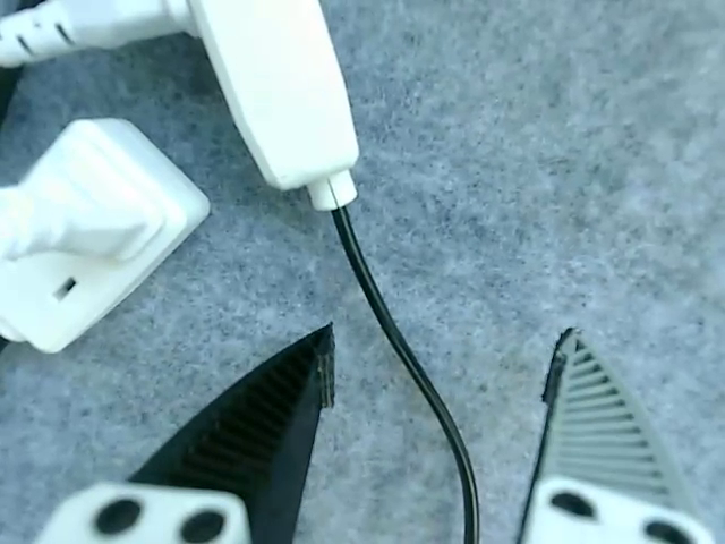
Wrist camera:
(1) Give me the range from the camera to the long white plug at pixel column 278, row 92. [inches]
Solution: It's roughly 3.6 inches from the lens.
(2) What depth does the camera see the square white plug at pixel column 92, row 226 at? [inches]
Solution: Around 3.5 inches.
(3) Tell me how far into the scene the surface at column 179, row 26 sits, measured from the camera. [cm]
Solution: That's 9.7 centimeters.
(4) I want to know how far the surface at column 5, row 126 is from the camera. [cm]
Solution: Maybe 11.9 centimeters.
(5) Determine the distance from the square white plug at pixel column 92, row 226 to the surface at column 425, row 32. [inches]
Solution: That's roughly 3.2 inches.
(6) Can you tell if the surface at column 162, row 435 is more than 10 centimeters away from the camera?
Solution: yes
